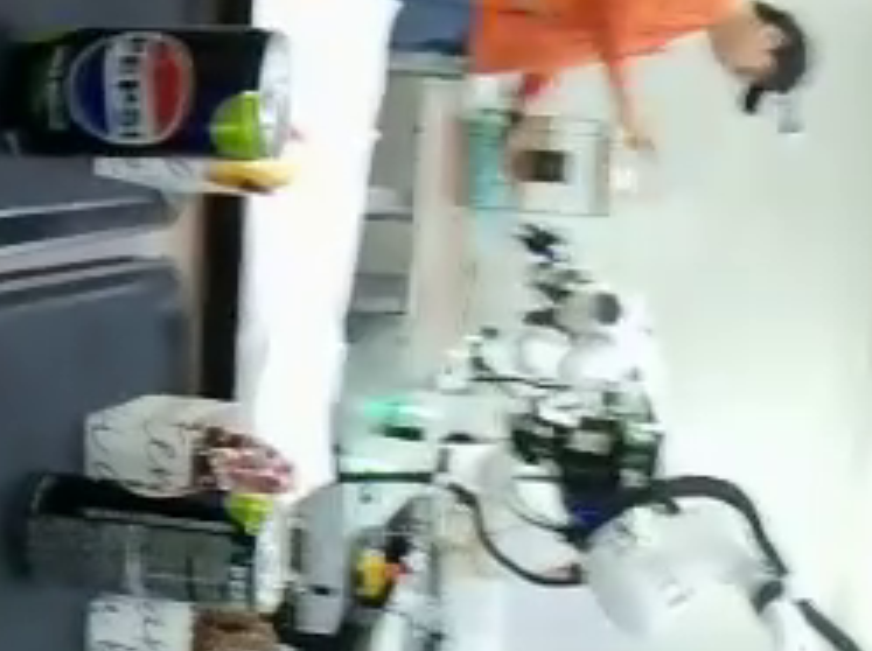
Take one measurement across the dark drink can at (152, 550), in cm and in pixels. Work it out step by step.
True size ≈ 4.3 cm
Opposite edges: (147, 595), (158, 501)
Size in pixels = √((158 - 147)² + (595 - 501)²) = 95 px
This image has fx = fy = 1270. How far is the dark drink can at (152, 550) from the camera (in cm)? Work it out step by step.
Distance from the camera = focal length · true size / size in pixels = 1270 · 4.3 / 95 = 57.5 cm
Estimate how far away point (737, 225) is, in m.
3.52
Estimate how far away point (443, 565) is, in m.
2.43
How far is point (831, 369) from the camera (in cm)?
363.2
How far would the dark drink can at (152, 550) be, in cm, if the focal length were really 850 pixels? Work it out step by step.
Distance from the camera = focal length · true size / size in pixels = 850 · 4.3 / 95 = 38.5 cm
